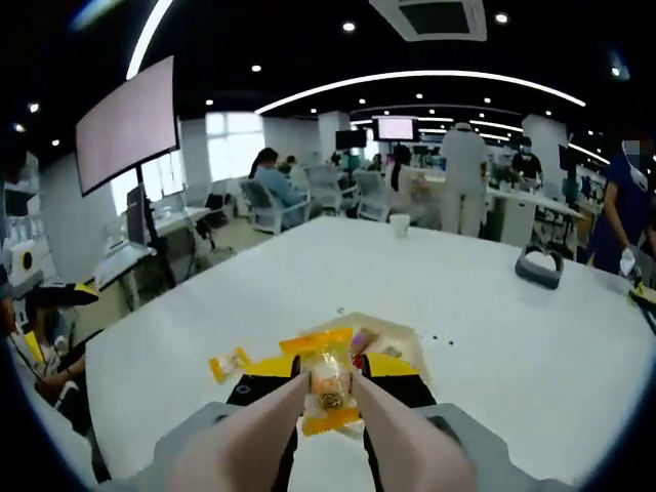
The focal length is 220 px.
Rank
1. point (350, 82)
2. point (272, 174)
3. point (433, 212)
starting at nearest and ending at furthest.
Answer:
point (272, 174), point (433, 212), point (350, 82)

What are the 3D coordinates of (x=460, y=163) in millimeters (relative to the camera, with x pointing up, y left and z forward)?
(829, -1184, 1618)

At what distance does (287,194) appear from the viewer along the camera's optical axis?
1.78 m

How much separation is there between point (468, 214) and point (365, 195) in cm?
112.8

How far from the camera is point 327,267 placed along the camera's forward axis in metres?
0.62

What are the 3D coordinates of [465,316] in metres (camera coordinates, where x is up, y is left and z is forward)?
(-0.129, -0.276, 0.372)

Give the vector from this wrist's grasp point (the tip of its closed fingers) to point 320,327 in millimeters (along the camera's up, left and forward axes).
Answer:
(-71, 31, 230)

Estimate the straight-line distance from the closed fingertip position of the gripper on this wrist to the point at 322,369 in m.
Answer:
0.03

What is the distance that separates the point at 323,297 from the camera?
19.11 inches

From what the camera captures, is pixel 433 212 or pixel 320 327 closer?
pixel 320 327

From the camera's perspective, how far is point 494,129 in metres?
3.99

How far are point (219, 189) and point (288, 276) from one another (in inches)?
93.17

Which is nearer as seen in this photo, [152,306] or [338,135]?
[152,306]

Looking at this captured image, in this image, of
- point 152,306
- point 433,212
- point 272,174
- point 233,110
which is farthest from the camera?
point 233,110

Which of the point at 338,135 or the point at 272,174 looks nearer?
the point at 272,174

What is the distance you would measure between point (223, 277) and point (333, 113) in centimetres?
616.3

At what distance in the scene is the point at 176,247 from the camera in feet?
6.43

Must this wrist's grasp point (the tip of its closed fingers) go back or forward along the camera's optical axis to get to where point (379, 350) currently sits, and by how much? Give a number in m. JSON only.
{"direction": "forward", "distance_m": 0.195}

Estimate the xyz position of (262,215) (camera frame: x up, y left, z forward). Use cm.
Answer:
(34.6, 62.9, 189.7)

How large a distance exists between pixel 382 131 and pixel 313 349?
2870mm

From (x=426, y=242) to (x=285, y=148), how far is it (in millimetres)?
5853

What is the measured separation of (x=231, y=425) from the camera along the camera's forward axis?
0.135 ft

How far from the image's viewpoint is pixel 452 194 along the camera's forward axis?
1813mm

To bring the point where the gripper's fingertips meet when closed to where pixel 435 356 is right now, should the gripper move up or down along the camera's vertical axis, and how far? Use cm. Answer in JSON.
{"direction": "down", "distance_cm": 11.4}

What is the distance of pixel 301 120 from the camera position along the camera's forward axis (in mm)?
5655

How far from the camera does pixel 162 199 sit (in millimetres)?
3332

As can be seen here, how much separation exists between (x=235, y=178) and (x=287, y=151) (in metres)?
1.81
